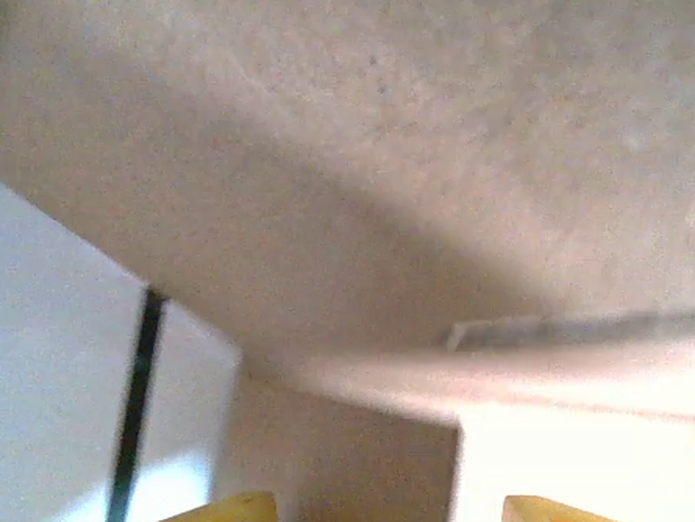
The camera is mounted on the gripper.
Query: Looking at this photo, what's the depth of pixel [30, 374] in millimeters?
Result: approximately 95 mm
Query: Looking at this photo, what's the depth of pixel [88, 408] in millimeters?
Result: approximately 100 mm
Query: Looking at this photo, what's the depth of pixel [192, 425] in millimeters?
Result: approximately 109 mm
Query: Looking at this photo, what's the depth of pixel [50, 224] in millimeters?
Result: approximately 98 mm
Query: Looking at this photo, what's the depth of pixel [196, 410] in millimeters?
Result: approximately 109 mm
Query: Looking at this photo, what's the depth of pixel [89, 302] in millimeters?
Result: approximately 100 mm
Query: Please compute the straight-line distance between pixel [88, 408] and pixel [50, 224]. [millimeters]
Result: approximately 30 mm
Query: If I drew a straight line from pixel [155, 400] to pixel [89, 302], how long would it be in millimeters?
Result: approximately 20 mm
